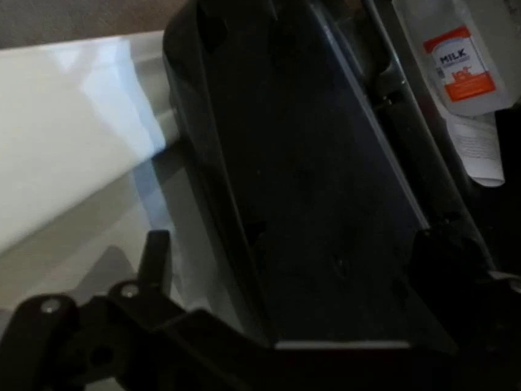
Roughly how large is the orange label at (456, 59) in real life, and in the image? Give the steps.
True size ≈ 10.0 cm
Opposite edges: (444, 34), (474, 96)
Apparent size = √((474 - 444)² + (96 - 34)²) = 69 px
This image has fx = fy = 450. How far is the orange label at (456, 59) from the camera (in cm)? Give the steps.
Distance = focal length · true size / apparent size = 450 · 10.0 / 69 = 65.2 cm
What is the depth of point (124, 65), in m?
0.21
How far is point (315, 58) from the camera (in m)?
0.37
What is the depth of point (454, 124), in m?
0.69
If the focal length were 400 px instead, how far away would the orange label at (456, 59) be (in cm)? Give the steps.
Distance = focal length · true size / apparent size = 400 · 10.0 / 69 = 58.0 cm
